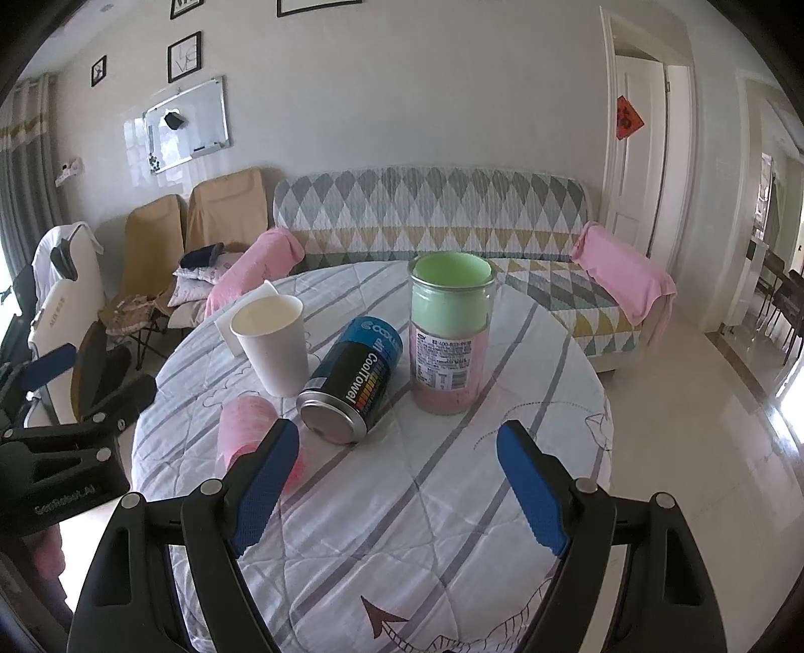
1. What's the grasp width for the can at (x=339, y=402)? A rough figure will do. Answer in a sentence.
I'd estimate 59 millimetres.
2. Depth estimate for the can at (x=339, y=402), please. A rough figure will do. Tell me briefly.
225 millimetres.
3. whats closer to the camera the striped cloth at (x=403, y=538) or the cup at (x=283, y=347)
Answer in a sentence.
The striped cloth sits closer.
4. what is distance between the can at (x=339, y=402) and the cup at (x=283, y=347)
A rough figure will do. Tell me briefly.
Roughly 79 millimetres.
